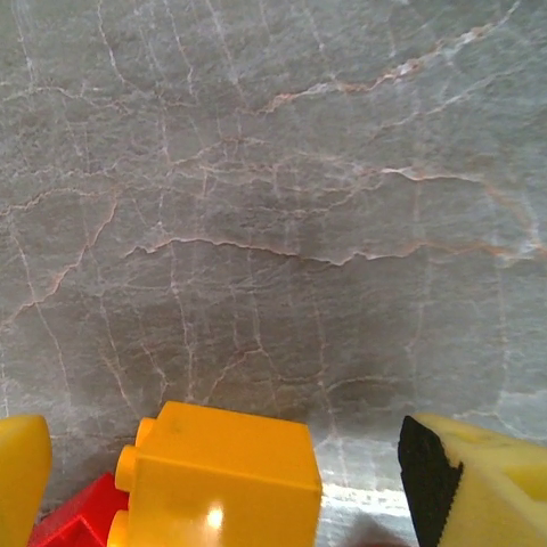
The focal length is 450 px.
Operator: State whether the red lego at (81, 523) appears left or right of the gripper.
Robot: left
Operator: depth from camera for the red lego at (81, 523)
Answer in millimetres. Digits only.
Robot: 105
